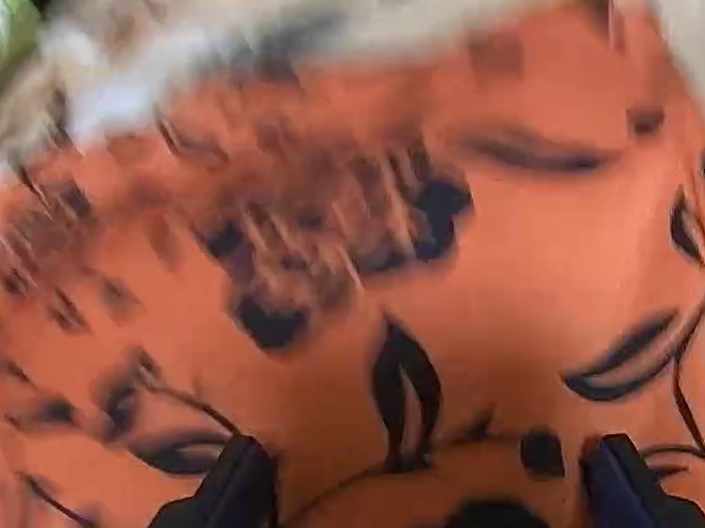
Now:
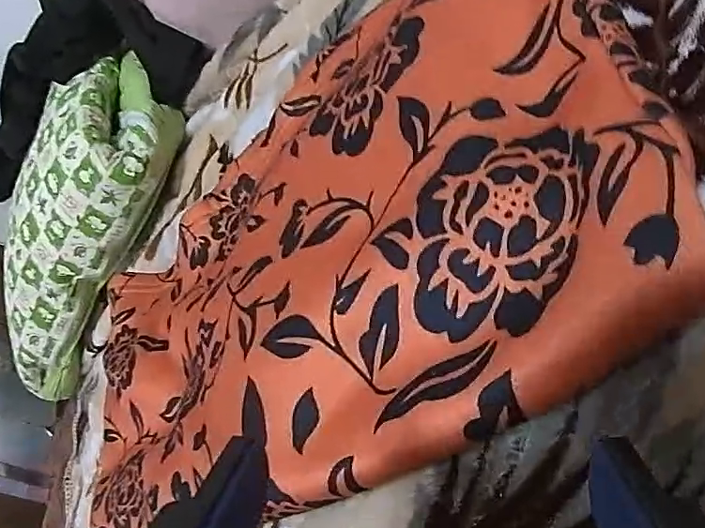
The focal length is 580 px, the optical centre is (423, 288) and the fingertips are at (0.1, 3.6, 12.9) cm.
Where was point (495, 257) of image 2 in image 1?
out of view
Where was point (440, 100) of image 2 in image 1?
[470, 388]
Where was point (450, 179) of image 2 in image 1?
out of view
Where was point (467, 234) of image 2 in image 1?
out of view
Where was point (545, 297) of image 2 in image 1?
out of view
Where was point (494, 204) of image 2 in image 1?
out of view
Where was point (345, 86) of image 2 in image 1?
[278, 188]
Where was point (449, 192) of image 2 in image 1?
out of view
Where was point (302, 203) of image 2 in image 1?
[148, 362]
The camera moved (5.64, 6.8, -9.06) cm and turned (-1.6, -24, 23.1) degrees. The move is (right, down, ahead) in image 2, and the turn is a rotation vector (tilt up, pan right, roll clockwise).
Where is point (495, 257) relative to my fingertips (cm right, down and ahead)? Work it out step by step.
In image 1: out of view, so can't triangulate
Depth ~ 16.1 cm
Right of the camera = (x - centre x) * depth / focal length = (495 - 423) * 16.1 / 580 = 2.0 cm
Down from the camera = (y - centre y) * depth / focal length = (257 - 288) * 16.1 / 580 = -0.9 cm
From the fingertips = (right, down, depth) - fingertips = (2.0, -0.9, 16.1) - (0.1, 3.6, 12.9) = (1.9, -4.5, 3.2) cm
Between the fingers? no
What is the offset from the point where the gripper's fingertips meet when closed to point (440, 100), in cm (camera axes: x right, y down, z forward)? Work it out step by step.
In image 1: (470, 388)
Lens distortion: small
With the camera's turn undone = (470, 388) rotated by (1.6, 24, -23.1) degrees = (772, 301)
Disparity in x = 772 - 440 = 332 px
Pixels from centre = 772 - 423 = 349 px
Depth = (focal length * move right - pixels from centre * move ahead) / disparity = (580 * 5.64 - 349 * (-9.06)) / 332 = (3271.2 - (-3161.94)) / 332 = 6433.14 / 332 = 19.4 cm
Right of the camera ~ 0.6 cm
Down from the camera ~ -6.5 cm
From the fingertips = (right, down, depth) - fingertips = (0.6, -6.5, 19.4) - (0.1, 3.6, 12.9) = (0.5, -10.1, 6.5) cm
Between the fingers? no
